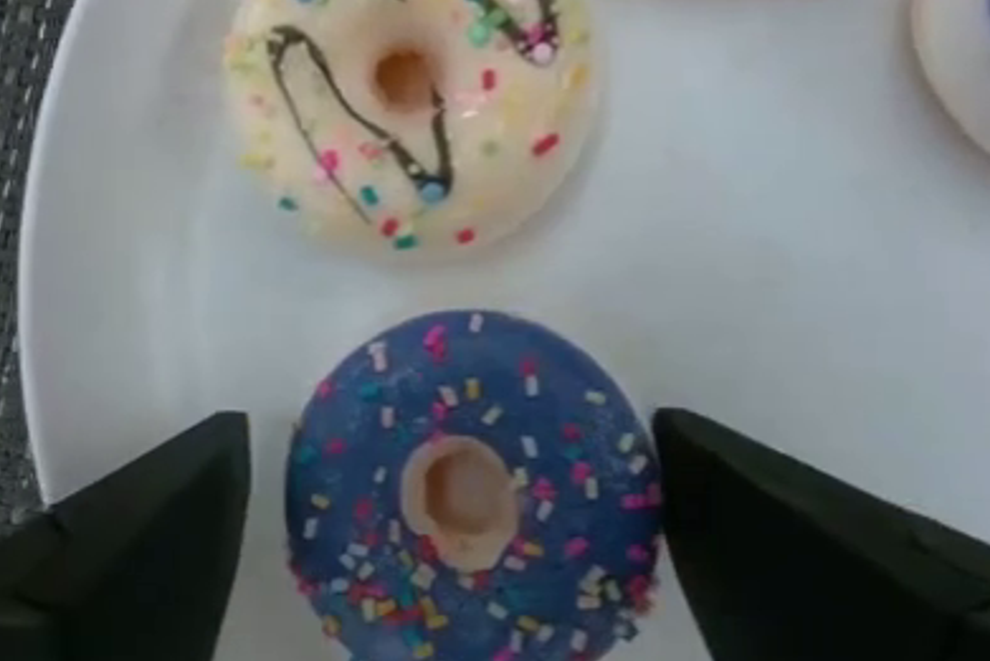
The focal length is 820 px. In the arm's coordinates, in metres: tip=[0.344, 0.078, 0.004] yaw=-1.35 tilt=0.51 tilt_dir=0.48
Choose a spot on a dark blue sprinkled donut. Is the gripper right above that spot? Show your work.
Dark blue sprinkled donut: pixel (472, 497)
Where the gripper would land: (459, 452)
Offset right in the image ≈ 0.002 m
Offset up in the image ≈ -0.005 m
Image right, in the arm's axes = (cos(yaw), sin(yaw)) = (cos(-1.35), sin(-1.35)) = (0.219, -0.976)
Image up, in the arm's axes = (-sin(yaw), cos(yaw)) = (0.976, 0.219)
Move = offset right × image right + offset up × image up = 0.002 × (0.219, -0.976) + (-0.005) × (0.976, 0.219) = (-0.004, -0.003) m
Goal = tip + move = (0.344, 0.078) + (-0.004, -0.003) = (0.340, 0.075) m
Length of the move = √((-0.004)² + (-0.003)²) = 0.005 m
Lined up (within 0.02 m)? 0.005 < 0.02, so yes
